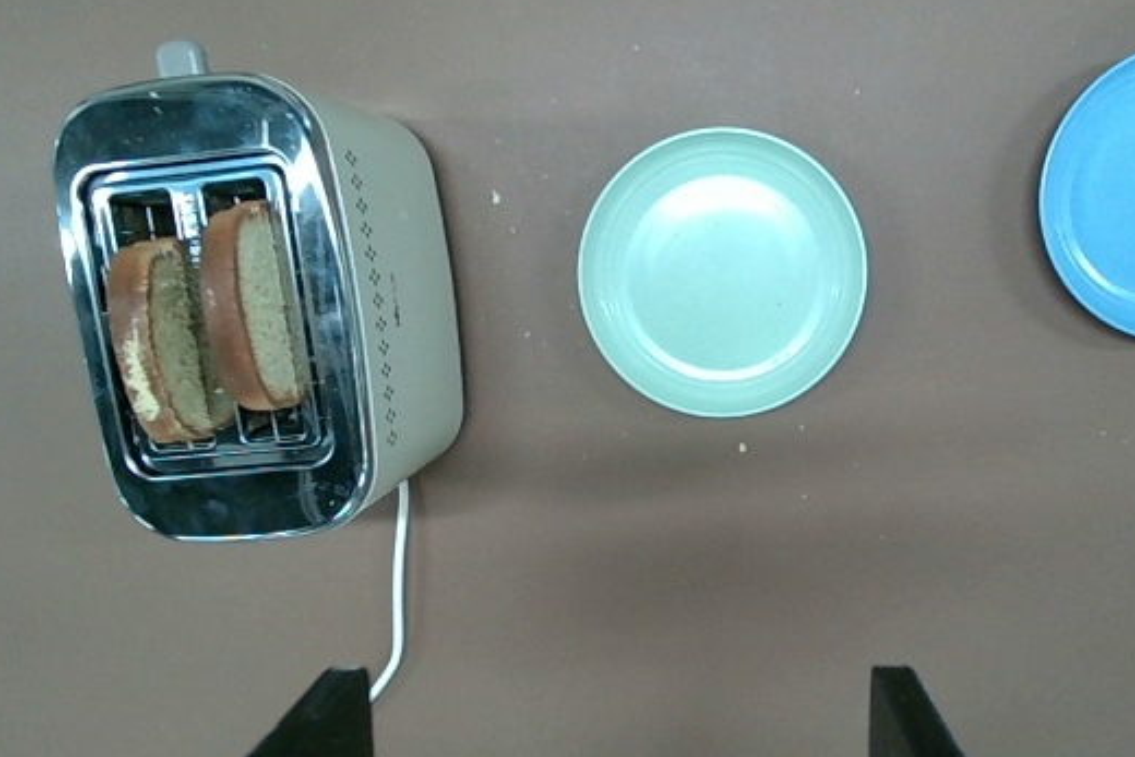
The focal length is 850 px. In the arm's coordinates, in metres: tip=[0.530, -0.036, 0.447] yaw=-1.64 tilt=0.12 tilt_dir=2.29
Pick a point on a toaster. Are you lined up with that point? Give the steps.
Toaster: at (153, 158)
Where the gripper would land: (715, 344)
Error right in the image: about -0.282 m
Error up in the image: about 0.127 m
Image right, in the arm's axes = (cos(yaw), sin(yaw)) = (cos(-1.64), sin(-1.64)) = (-0.069, -0.998)
Image up, in the arm's axes = (-sin(yaw), cos(yaw)) = (0.998, -0.069)
Move = error right * image right + error up * image up = -0.282 * (-0.069, -0.998) + 0.127 * (0.998, -0.069) = (0.146, 0.273) m
Goal = tip + move = (0.530, -0.036) + (0.146, 0.273) = (0.676, 0.237) m
Distance to move = sqrt(0.146^2 + 0.273^2) = 0.310 m
Lined up (within 0.02 m)? 0.310 >= 0.02, so no
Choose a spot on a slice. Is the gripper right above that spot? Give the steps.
Slice: at (249, 299)
Where the gripper would land: (715, 344)
Error right in the image: about -0.216 m
Error up in the image: about 0.055 m
Image right, in the arm's axes = (cos(yaw), sin(yaw)) = (cos(-1.64), sin(-1.64)) = (-0.069, -0.998)
Image up, in the arm's axes = (-sin(yaw), cos(yaw)) = (0.998, -0.069)
Move = error right * image right + error up * image up = -0.216 * (-0.069, -0.998) + 0.055 * (0.998, -0.069) = (0.070, 0.212) m
Goal = tip + move = (0.530, -0.036) + (0.070, 0.212) = (0.600, 0.176) m
Distance to move = sqrt(0.070^2 + 0.212^2) = 0.223 m
Lined up (within 0.02 m)? 0.223 >= 0.02, so no
